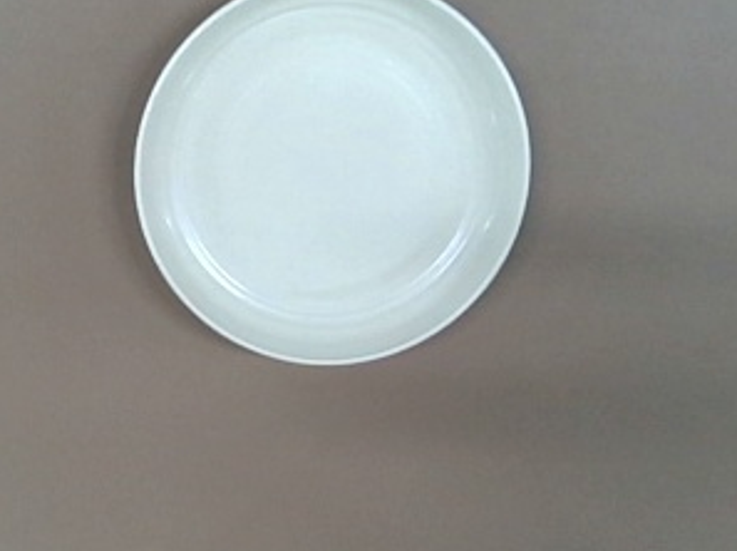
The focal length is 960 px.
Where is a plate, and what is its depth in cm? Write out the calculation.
Pixel: (333, 177)
Opposite edges: (135, 168), (529, 168)
Apparent size = 529 - 135 = 394 px
Actual size ≈ 19.7 cm
Distance from the camera = focal length · actual size / apparent size = 960 · 19.7 / 394 = 48.0 cm
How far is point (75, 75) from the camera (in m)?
0.49
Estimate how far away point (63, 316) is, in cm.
52.2
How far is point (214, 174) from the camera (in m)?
0.50
